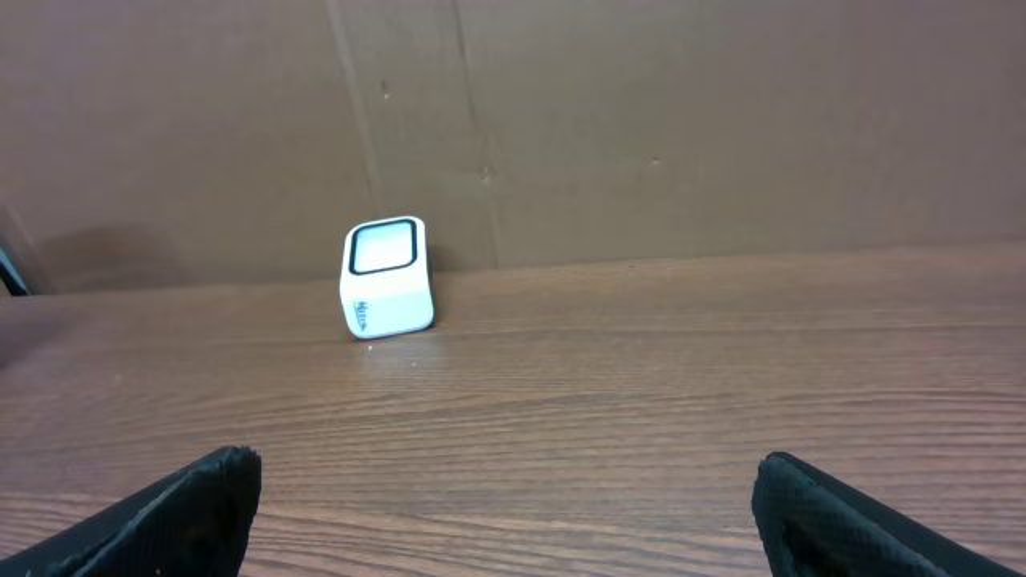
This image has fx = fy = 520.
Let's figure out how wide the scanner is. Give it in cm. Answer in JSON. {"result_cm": 9.3}
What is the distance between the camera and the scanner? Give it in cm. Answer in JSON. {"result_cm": 53.4}
